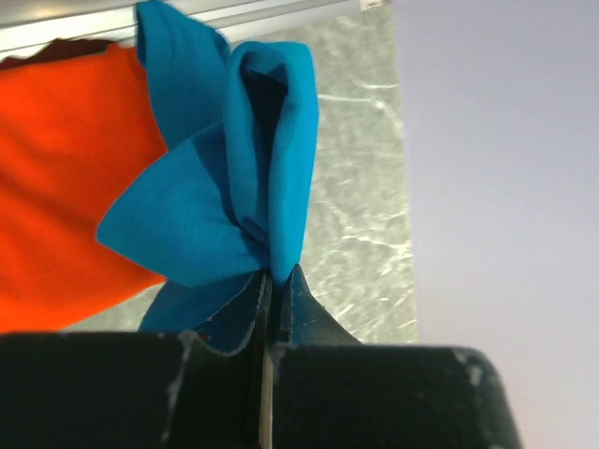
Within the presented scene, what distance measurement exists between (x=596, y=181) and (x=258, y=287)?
0.471m

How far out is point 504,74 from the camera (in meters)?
0.445

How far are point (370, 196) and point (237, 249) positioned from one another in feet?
1.675

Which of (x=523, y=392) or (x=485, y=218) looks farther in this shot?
(x=523, y=392)

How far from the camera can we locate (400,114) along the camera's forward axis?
0.603 metres

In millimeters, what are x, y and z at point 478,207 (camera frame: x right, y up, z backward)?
(278, 30, -560)

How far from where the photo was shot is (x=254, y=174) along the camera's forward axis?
0.124 metres

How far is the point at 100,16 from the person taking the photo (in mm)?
332

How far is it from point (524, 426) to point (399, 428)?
0.863m

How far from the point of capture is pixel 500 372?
679mm

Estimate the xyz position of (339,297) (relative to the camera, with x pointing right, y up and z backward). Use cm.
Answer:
(7.2, -12.5, -64.6)

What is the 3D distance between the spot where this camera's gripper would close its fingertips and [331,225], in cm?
44.0

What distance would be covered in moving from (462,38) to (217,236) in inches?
18.96

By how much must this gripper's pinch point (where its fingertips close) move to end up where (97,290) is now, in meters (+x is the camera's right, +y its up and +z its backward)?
(-0.161, -0.035, -0.153)

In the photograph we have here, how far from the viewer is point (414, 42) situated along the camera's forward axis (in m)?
0.527

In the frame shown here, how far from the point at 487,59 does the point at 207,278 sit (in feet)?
1.567

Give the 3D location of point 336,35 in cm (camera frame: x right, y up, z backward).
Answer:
(5.2, 25.8, -49.0)

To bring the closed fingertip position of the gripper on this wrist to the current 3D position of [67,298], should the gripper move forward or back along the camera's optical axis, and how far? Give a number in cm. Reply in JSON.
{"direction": "forward", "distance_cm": 14.3}

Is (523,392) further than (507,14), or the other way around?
(523,392)

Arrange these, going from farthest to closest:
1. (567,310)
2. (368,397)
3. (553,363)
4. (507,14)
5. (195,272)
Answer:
1. (553,363)
2. (567,310)
3. (507,14)
4. (195,272)
5. (368,397)

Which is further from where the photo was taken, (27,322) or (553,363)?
(553,363)

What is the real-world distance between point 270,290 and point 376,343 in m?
0.704

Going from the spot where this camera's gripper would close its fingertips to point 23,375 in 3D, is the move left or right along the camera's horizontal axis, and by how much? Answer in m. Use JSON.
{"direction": "left", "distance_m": 0.018}

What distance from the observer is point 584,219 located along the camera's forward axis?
44.3 centimetres

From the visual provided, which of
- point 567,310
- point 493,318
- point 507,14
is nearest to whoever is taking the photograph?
point 507,14

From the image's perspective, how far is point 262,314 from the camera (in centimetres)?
9.1

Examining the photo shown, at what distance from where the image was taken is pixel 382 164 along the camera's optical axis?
0.612 m
